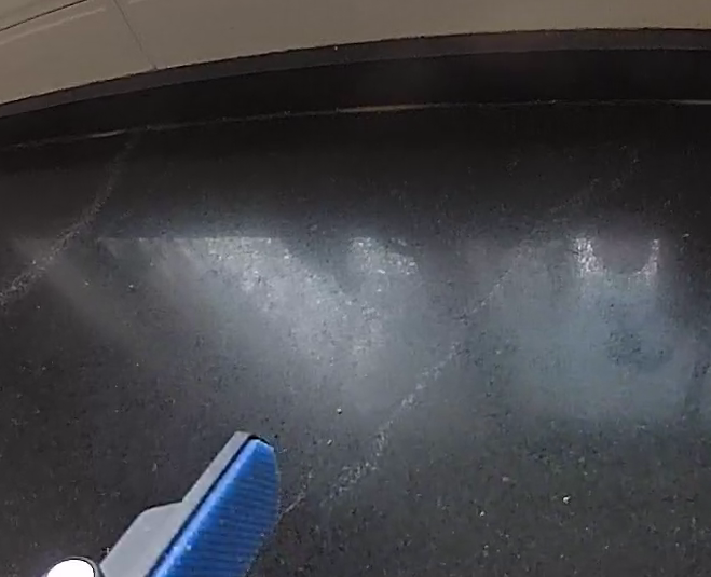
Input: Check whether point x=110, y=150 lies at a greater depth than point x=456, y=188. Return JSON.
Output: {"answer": true}
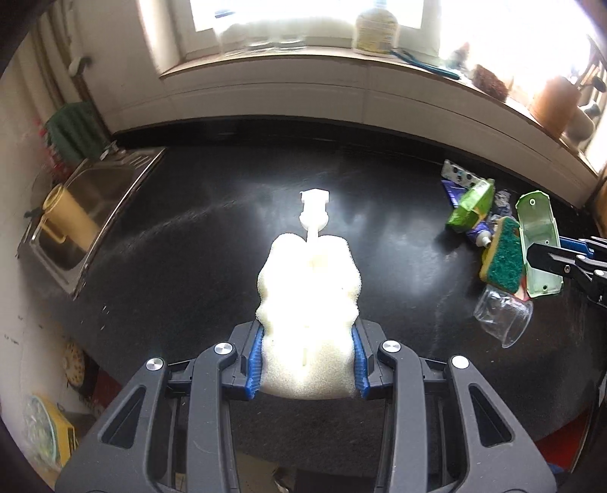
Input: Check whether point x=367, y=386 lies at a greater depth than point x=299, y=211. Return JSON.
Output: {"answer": false}
